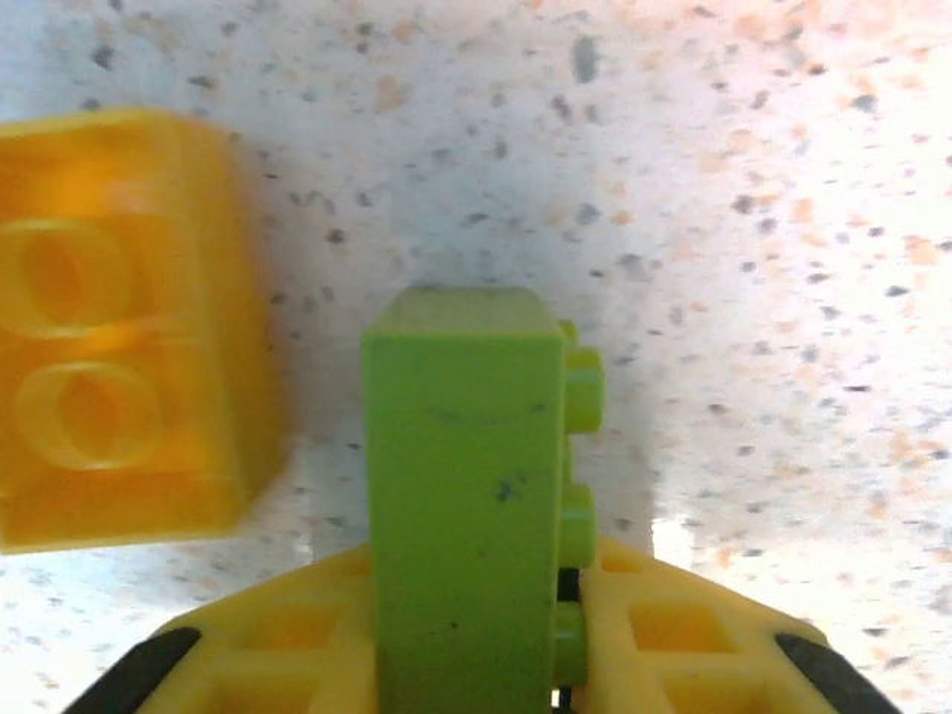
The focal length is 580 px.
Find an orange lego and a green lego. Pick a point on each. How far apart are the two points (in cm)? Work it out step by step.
Orange lego: pixel (143, 427), depth ≈ 8.0 cm
Green lego: pixel (481, 383), depth ≈ 5.6 cm
Offset in the image plane ≈ 4.7 cm
Depth offset = 8.0 - 5.6 = 2.4 cm
Total distance = √(offset in the image plane² + depth offset²) = √(4.7² + 2.4²) = 5.3 cm
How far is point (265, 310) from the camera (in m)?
0.085
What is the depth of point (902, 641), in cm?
9.7
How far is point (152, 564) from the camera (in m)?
0.096
